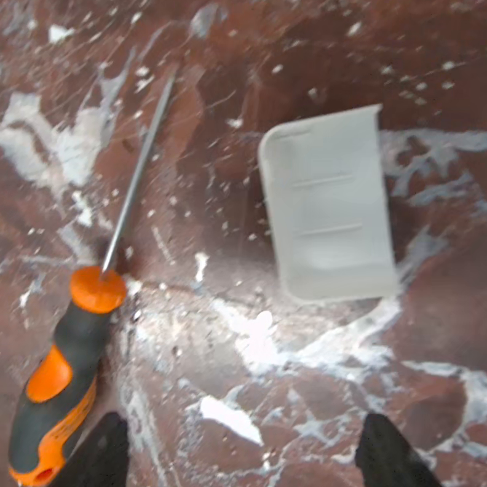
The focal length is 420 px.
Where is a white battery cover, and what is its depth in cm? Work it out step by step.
Pixel: (329, 206)
Edges: (317, 116), (337, 301)
Size in pixels = √((337 − 317)² + (301 − 116)²) = 186 px
Actual size ≈ 5.5 cm
Depth = focal length × actual size / size in pixels = 420 × 5.5 / 186 = 12.4 cm
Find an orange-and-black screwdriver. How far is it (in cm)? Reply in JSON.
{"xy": [60, 385], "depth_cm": 14.5}
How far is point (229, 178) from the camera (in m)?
0.143
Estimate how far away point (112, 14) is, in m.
0.139
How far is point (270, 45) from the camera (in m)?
0.133
